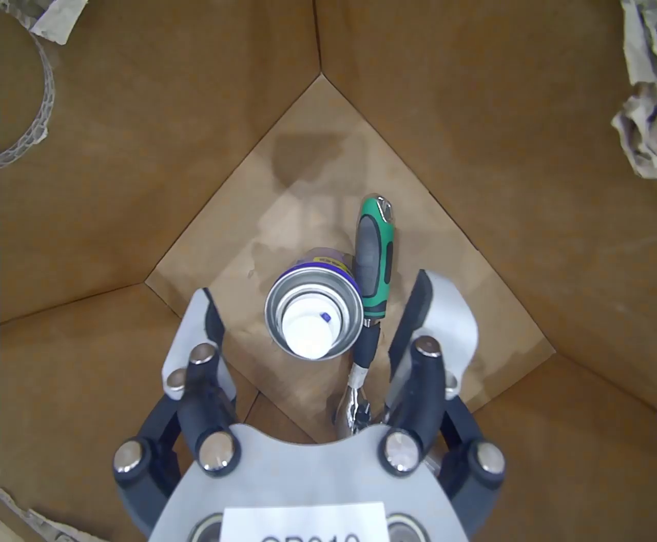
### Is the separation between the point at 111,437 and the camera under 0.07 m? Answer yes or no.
No

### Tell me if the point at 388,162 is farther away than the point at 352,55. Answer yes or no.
Yes

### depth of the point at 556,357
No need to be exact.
0.20 m

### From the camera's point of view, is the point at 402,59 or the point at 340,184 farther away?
The point at 340,184

